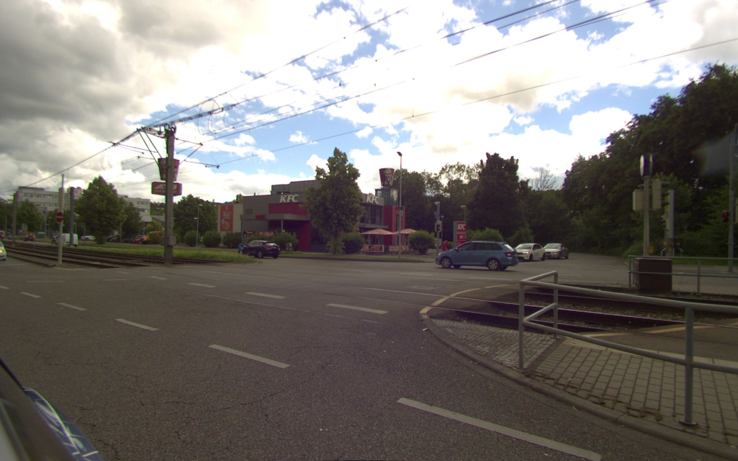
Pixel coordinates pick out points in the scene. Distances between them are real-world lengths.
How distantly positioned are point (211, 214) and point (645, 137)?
6600cm

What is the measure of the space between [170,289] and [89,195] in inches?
2779

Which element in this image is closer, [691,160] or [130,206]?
[691,160]

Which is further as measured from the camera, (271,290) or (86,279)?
(86,279)

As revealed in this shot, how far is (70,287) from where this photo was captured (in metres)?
11.8

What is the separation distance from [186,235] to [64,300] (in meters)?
62.2

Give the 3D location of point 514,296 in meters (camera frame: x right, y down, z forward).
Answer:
(3.74, 1.63, 9.52)

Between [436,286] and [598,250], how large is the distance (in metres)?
49.7

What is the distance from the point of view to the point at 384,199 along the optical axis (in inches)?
2234

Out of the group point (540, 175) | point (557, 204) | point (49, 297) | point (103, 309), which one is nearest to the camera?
point (103, 309)

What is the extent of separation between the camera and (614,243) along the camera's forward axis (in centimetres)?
4884

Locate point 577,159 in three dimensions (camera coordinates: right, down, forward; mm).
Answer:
(32336, -10255, 58004)

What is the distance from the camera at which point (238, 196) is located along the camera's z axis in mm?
78116

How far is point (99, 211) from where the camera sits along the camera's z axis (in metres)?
66.0

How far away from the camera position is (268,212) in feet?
184

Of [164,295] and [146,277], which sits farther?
[146,277]

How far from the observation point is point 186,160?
22.1 metres

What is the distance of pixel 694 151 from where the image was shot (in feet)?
107

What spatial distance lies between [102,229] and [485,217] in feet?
213

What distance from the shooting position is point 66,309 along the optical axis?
27.2 ft

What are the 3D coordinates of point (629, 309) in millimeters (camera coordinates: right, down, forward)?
(5842, 1719, 8415)

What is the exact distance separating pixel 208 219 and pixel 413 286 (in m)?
64.4

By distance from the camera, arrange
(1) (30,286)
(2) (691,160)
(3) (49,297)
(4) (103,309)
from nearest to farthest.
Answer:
(4) (103,309), (3) (49,297), (1) (30,286), (2) (691,160)
